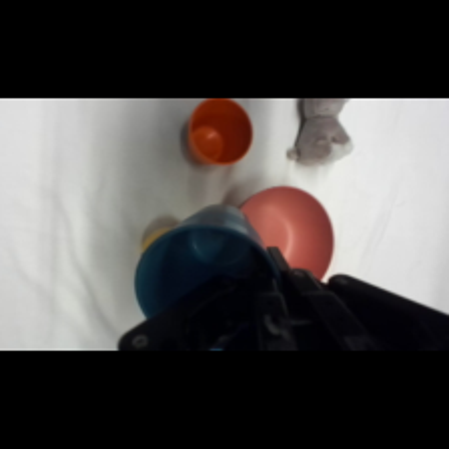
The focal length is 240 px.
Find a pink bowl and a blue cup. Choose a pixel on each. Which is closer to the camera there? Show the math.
Pink bowl: at (287, 219), depth ≈ 41.3 cm
Blue cup: at (219, 241), depth ≈ 19.7 cm
Compare the depths: 19.7 < 41.3
Closer: blue cup
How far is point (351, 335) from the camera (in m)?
0.075
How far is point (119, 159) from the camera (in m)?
0.334
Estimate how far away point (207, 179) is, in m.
0.372
